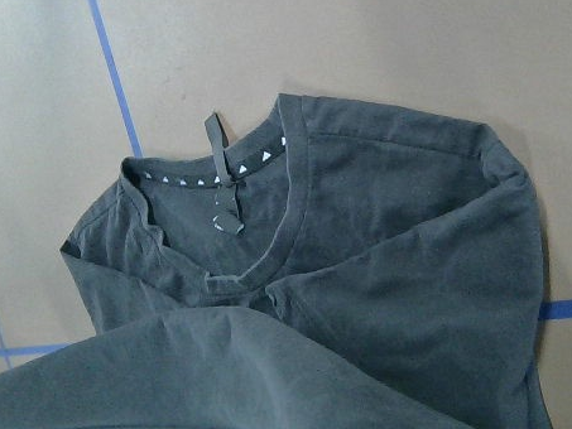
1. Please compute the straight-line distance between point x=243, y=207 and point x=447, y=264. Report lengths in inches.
~6.4 inches.
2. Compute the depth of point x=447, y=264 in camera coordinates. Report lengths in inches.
~12.3 inches.
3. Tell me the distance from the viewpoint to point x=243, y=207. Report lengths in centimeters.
~42.0 centimeters.
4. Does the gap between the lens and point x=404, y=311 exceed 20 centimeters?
Yes.
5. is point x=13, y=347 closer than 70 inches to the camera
Yes.
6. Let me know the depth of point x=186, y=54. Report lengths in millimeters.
~431 millimeters.
